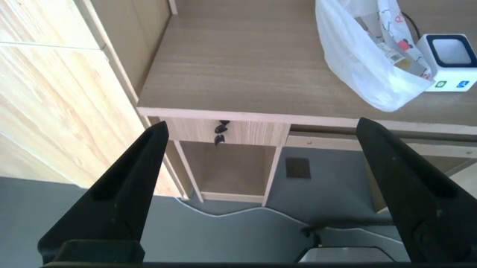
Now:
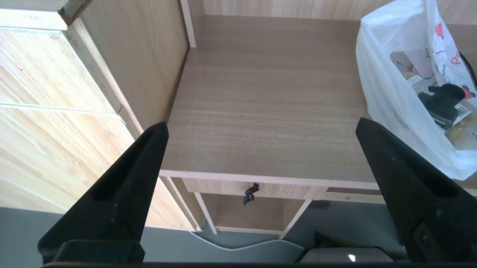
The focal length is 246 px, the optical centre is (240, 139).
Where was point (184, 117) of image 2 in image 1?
[163, 68]
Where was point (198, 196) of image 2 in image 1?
[178, 146]
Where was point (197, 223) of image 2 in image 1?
[184, 190]
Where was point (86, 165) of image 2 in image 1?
[78, 114]
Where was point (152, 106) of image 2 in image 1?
[134, 54]
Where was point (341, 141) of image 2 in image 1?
[299, 87]
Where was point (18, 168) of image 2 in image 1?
[16, 121]
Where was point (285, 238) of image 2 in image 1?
[267, 205]
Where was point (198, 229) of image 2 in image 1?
[185, 197]
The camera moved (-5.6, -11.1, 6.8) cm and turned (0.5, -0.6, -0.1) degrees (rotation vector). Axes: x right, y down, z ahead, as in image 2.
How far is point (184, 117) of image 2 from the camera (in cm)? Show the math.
Same point in image 1: (163, 68)
Lens distortion: small
Corrected for the turn = (163, 68) rotated by (-0.5, 0.6, 0.1) degrees = (166, 70)
Shift in y = 70 - 117 = -47 px
Pixels from centre = 70 - 139 = -69 px
Depth = (focal length × move down - pixels from centre × move ahead) / shift = (246 × (-11.1) - (-69) × 6.8) / (-47) = (-2730.6 - (-469.2)) / (-47) = -2261.4 / (-47) = 48.1 cm
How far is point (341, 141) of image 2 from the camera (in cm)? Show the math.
Same point in image 1: (299, 87)
Lens distortion: small
Corrected for the turn = (299, 87) rotated by (-0.5, 0.6, 0.1) degrees = (302, 89)
Shift in y = 89 - 141 = -52 px
Pixels from centre = 89 - 139 = -50 px
Depth = (focal length × move down - pixels from centre × move ahead) / shift = (246 × (-11.1) - (-50) × 6.8) / (-52) = (-2730.6 - (-340)) / (-52) = -2390.6 / (-52) = 46.0 cm
